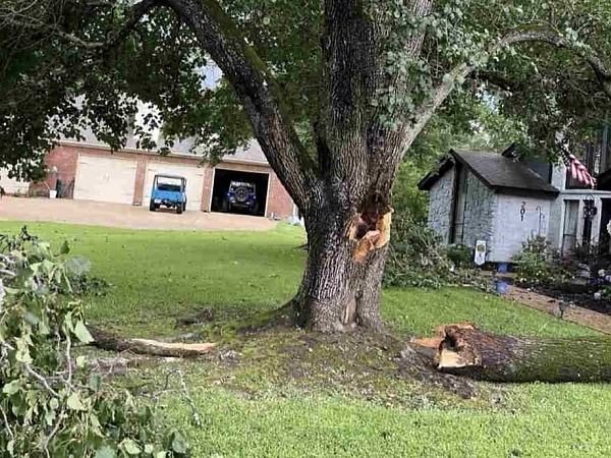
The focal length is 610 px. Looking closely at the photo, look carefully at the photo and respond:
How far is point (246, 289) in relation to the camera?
940 centimetres

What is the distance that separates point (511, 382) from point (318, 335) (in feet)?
5.41

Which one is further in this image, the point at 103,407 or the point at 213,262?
the point at 213,262

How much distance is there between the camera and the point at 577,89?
27.3 feet

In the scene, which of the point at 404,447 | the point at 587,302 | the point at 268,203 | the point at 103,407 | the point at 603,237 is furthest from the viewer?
the point at 268,203

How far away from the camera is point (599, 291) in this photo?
39.7ft

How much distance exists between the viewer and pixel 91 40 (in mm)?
8336

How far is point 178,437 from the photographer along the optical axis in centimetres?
240

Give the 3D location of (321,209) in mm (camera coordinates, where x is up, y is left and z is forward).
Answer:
(180, -143, 5562)

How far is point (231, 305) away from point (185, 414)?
4170 mm

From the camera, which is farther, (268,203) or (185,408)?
(268,203)

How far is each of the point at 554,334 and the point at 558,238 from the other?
946 centimetres

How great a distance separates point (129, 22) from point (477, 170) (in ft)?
38.9

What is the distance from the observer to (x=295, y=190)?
223 inches

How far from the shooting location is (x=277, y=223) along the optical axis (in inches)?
1156

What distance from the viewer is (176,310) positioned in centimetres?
745

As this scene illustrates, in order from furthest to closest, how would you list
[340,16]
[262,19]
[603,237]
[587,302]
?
[603,237], [587,302], [262,19], [340,16]

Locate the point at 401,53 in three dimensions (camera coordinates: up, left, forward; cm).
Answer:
(133, -73, 465)

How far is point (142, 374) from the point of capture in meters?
4.50

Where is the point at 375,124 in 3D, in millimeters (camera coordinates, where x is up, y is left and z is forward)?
(923, -617, 5418)

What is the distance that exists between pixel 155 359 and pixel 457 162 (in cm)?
1497

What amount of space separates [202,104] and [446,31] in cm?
586
